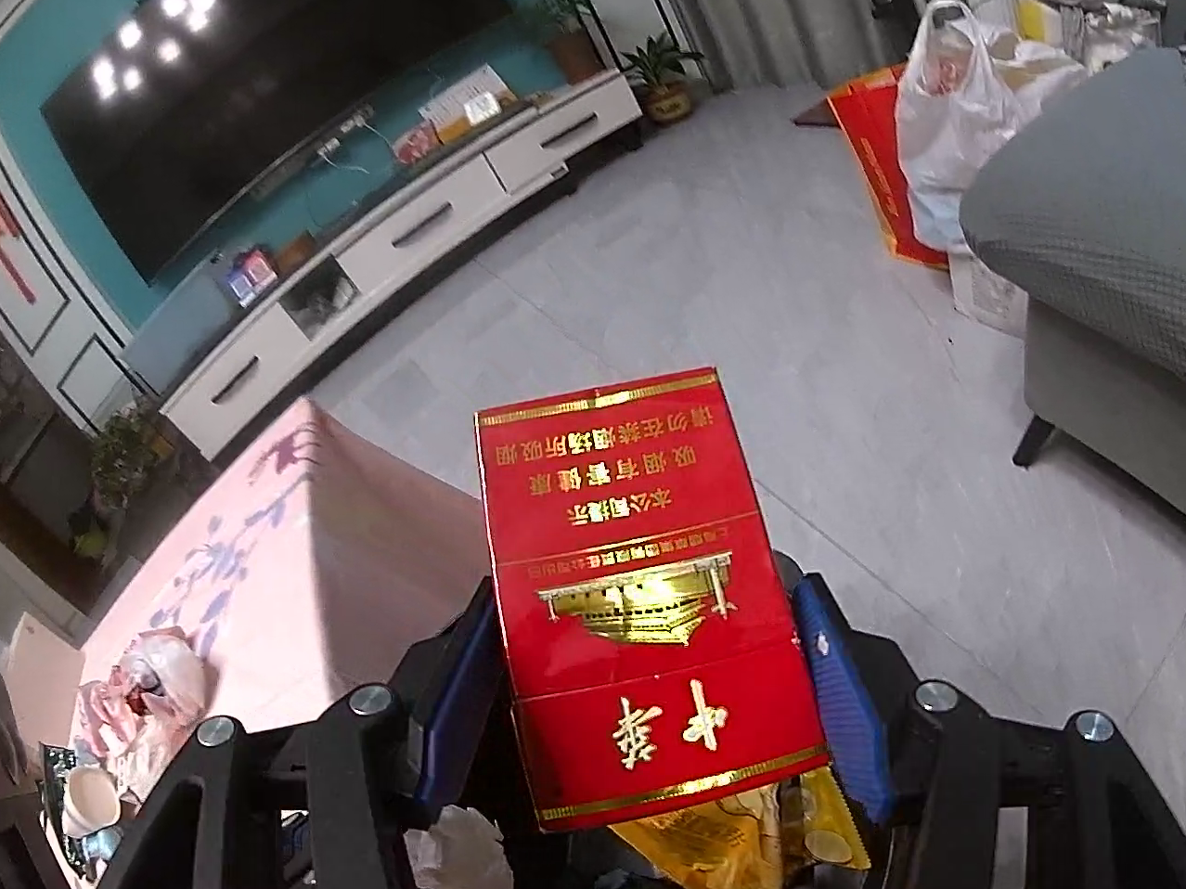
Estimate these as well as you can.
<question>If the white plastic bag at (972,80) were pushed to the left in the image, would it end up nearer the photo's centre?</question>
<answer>Yes.</answer>
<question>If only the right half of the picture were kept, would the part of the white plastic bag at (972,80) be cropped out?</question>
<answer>No.</answer>
